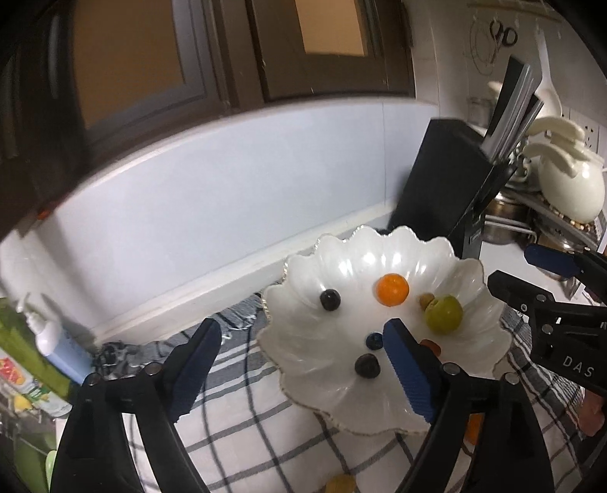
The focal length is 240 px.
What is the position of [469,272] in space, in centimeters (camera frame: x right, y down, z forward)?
(22.1, 3.2, 25.7)

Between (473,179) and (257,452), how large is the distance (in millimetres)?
395

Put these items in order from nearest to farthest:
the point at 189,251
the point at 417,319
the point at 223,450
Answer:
the point at 223,450 < the point at 417,319 < the point at 189,251

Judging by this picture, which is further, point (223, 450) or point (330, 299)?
point (330, 299)

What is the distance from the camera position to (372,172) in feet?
1.270

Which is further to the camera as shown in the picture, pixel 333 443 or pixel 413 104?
pixel 413 104

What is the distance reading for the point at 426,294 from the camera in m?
0.280

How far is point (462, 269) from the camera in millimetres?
267

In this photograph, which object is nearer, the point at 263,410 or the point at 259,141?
the point at 263,410

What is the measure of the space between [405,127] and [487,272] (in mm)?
300

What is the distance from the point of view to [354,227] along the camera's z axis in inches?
15.73

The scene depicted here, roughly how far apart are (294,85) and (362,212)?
0.253m

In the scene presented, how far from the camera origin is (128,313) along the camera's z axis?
0.918 ft

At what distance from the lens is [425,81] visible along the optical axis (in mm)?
380

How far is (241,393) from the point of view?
23.0 cm

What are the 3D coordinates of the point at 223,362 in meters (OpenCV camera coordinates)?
(-0.104, 0.150, 0.267)

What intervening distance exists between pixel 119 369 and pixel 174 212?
0.255 meters

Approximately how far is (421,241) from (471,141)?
0.163 metres

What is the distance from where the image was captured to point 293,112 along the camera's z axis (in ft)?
0.902

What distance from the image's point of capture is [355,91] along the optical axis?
36.2cm

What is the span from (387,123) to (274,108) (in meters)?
0.193

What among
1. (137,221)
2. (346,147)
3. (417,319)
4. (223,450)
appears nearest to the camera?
(223,450)

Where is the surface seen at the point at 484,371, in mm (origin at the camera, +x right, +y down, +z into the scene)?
(175, 117, 153)
